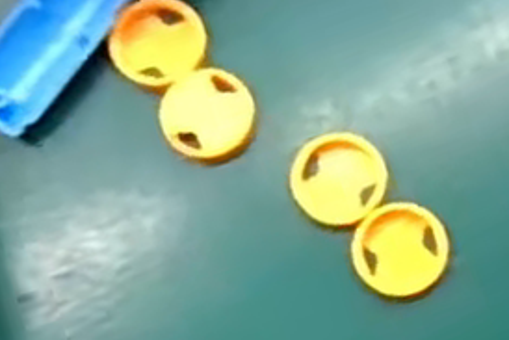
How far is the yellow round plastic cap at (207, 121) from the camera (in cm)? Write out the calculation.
Edge pixels: (158, 115), (257, 115)
Real span ≈ 2.1 cm
Span in the image = 257 - 158 = 99 px
Focal length ≈ 1280 px
Depth = focal length × real span / span in the image = 1280 × 2.1 / 99 = 27.2 cm
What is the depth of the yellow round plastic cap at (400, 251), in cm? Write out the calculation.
Edge pixels: (349, 251), (451, 251)
Real span ≈ 2.2 cm
Span in the image = 451 - 349 = 102 px
Depth = focal length × real span / span in the image = 1280 × 2.2 / 102 = 27.6 cm
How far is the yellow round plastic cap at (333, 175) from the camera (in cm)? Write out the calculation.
Edge pixels: (288, 181), (389, 181)
Real span ≈ 2.1 cm
Span in the image = 389 - 288 = 101 px
Depth = focal length × real span / span in the image = 1280 × 2.1 / 101 = 26.6 cm
